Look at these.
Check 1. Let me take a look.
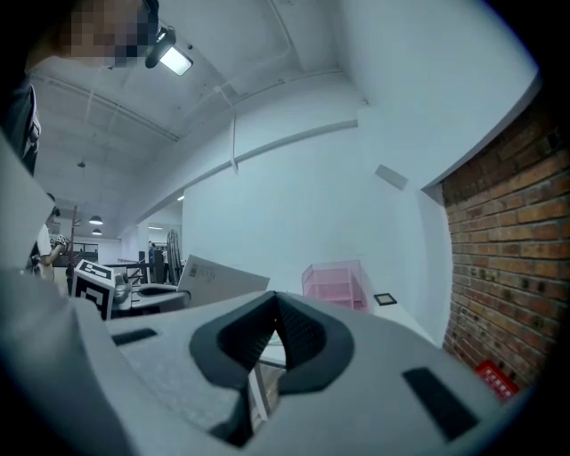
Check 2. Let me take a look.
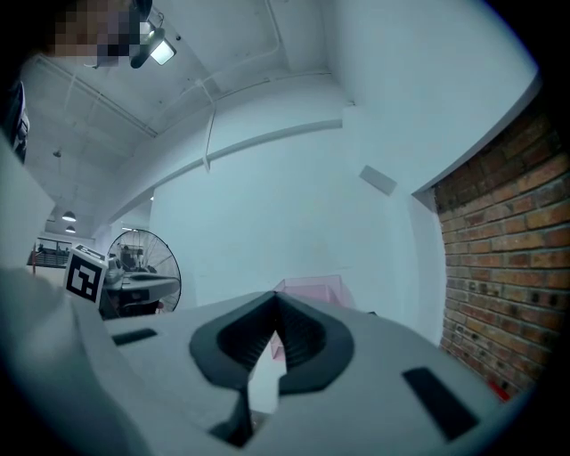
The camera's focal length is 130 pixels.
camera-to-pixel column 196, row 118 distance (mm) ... 1239
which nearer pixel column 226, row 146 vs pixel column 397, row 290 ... pixel column 397, row 290
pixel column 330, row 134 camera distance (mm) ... 860
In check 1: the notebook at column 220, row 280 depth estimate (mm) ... 235
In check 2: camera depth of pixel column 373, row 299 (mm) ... 643
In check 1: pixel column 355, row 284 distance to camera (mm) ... 787
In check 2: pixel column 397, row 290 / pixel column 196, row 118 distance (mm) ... 2555
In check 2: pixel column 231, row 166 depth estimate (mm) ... 1017
